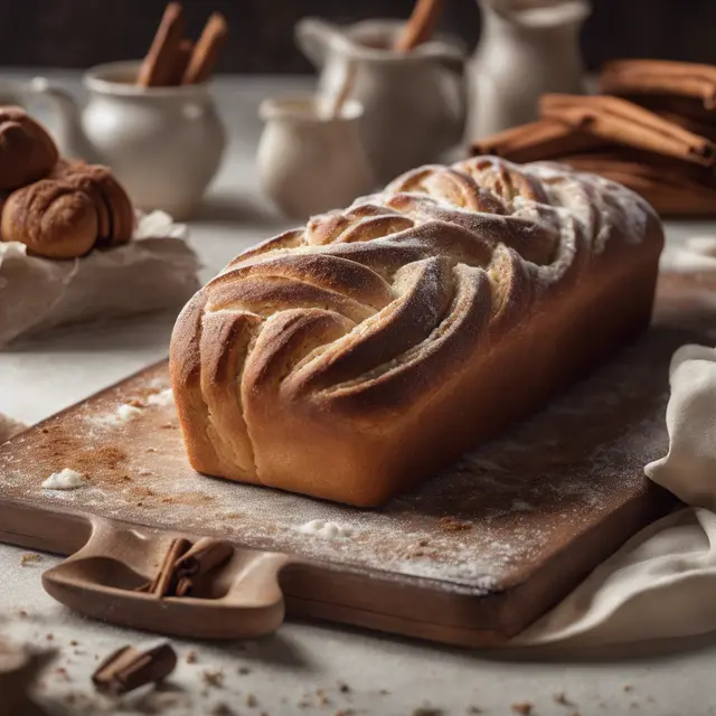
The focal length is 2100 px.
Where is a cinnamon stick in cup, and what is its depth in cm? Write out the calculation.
Location: (206, 50)
Edges: (190, 84), (222, 15)
Size in pixels = sqrt((222 - 190)^2 + (84 - 15)^2) = 76 px
Real size: about 4.8 cm
Depth = focal length * real size / size in pixels = 2100 * 4.8 / 76 = 132.6 cm
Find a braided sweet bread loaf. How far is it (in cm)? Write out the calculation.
Location: (408, 324)
Edges: (180, 422), (657, 220)
Size in pixels = sqrt((657 - 180)^2 + (422 - 220)^2) = 518 px
Real size: about 23.9 cm
Depth = focal length * real size / size in pixels = 2100 * 23.9 / 518 = 96.9 cm
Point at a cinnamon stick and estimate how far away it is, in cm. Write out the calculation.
Location: (537, 142)
Edges: (470, 147), (603, 140)
Size in pixels = sqrt((603 - 470)^2 + (147 - 140)^2) = 133 px
Real size: about 8.7 cm
Depth = focal length * real size / size in pixels = 2100 * 8.7 / 133 = 137.4 cm
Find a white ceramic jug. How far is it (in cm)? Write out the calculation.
Location: (142, 135)
Edges: (35, 79), (214, 173)
Size in pixels = sqrt((214 - 35)^2 + (173 - 79)^2) = 202 px
Real size: about 12.9 cm
Depth = focal length * real size / size in pixels = 2100 * 12.9 / 202 = 134.1 cm
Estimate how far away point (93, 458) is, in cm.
98.4
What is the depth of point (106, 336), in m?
1.170
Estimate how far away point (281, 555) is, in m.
0.897
